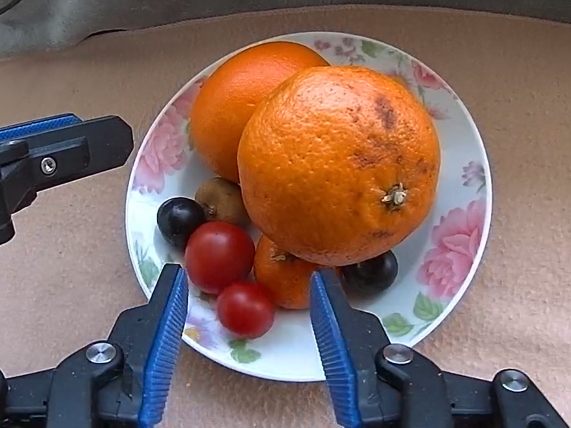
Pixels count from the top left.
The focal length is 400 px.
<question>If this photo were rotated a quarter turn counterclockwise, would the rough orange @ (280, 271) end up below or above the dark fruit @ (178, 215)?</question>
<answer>above</answer>
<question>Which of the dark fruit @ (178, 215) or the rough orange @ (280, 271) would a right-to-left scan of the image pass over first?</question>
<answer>the rough orange</answer>
